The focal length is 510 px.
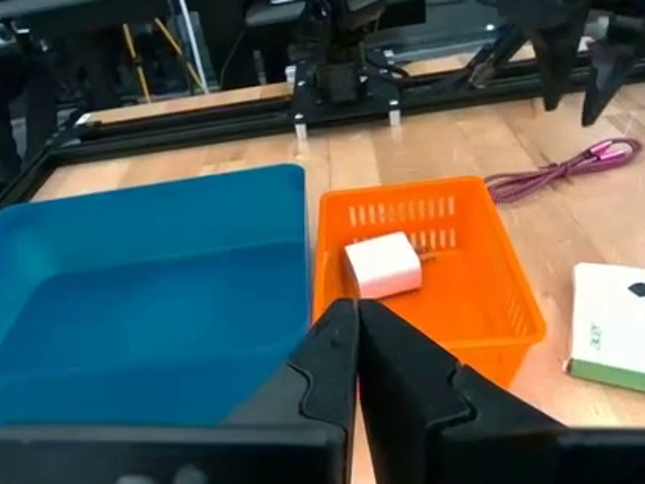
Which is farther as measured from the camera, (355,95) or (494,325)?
(355,95)

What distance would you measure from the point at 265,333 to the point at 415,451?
27.8 centimetres

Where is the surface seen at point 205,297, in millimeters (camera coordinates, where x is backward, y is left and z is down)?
(-381, 88, 41)

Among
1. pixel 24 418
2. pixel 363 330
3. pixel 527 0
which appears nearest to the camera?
pixel 363 330

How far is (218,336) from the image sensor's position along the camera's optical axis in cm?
34.6

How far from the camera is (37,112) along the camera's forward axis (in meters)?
2.140

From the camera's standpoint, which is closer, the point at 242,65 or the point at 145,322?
the point at 145,322

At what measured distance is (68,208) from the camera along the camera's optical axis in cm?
39.7

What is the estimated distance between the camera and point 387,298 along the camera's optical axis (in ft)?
1.147

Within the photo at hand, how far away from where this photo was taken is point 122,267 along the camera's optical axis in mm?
424

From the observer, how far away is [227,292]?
0.383m

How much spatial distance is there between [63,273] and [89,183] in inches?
6.67

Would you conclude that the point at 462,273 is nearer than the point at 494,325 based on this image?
No

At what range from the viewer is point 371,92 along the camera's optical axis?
22.81 inches

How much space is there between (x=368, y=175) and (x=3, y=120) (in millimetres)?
2225

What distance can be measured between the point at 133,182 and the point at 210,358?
0.358m

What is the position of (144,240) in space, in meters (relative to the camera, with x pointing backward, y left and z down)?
(-0.414, 0.146, -0.001)

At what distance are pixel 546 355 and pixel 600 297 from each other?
5.0cm

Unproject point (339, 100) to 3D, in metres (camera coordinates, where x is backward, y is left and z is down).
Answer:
(-0.573, -0.019, -0.160)

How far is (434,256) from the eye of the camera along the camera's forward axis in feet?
1.231

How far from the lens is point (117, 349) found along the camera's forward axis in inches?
13.73

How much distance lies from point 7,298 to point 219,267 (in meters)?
0.164

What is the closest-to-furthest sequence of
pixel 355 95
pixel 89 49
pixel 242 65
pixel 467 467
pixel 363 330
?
pixel 467 467
pixel 363 330
pixel 355 95
pixel 242 65
pixel 89 49
